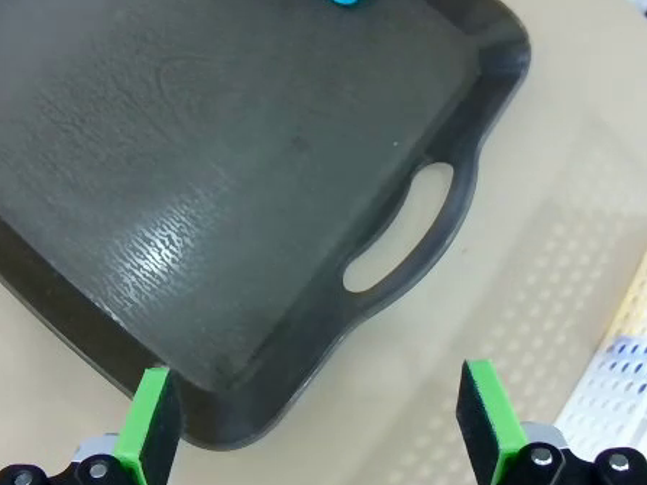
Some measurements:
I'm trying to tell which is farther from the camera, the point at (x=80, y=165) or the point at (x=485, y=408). the point at (x=80, y=165)
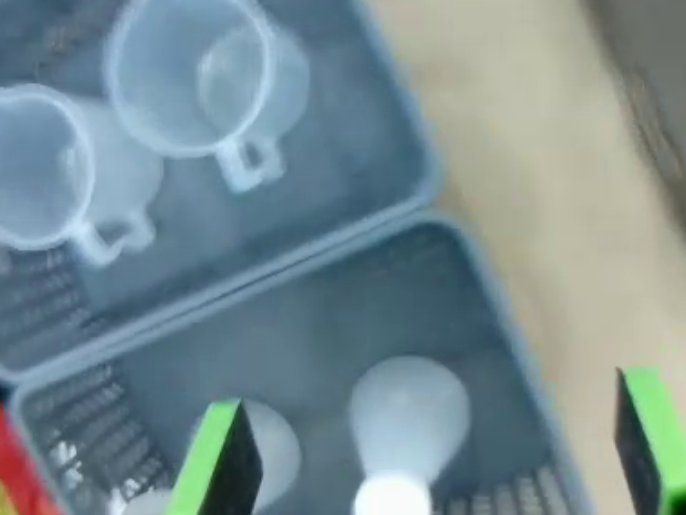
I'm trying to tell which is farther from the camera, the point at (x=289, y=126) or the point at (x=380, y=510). the point at (x=289, y=126)
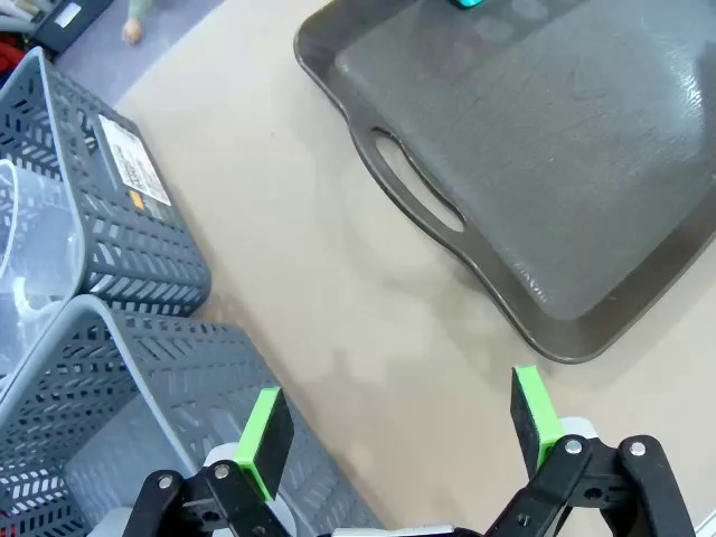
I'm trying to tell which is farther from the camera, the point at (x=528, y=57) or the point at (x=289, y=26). the point at (x=289, y=26)
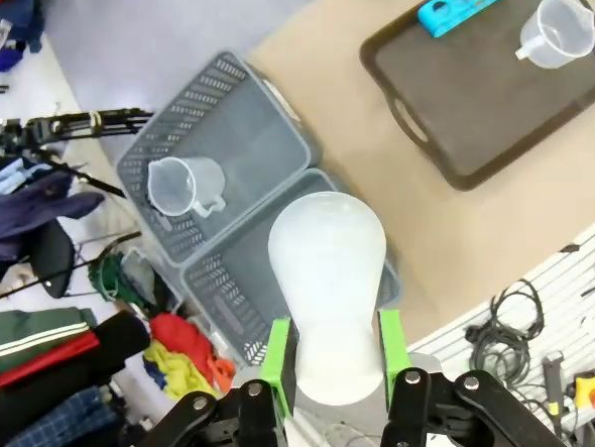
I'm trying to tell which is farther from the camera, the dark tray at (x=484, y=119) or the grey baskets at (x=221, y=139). the grey baskets
